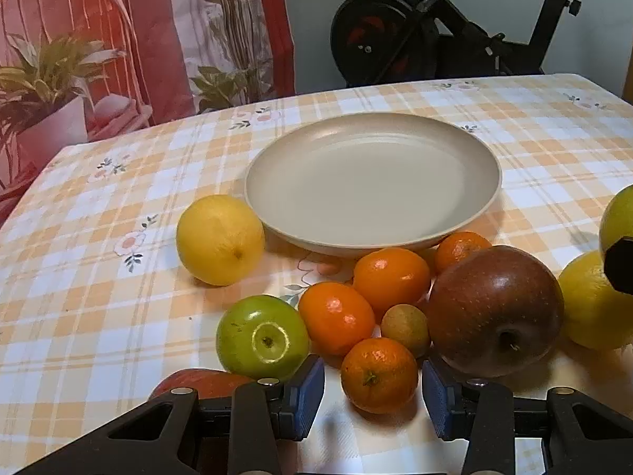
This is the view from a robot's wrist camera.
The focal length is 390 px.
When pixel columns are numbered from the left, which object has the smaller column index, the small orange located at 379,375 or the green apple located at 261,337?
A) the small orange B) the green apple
B
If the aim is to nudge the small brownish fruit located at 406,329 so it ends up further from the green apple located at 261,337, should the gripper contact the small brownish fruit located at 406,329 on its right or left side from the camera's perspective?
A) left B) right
A
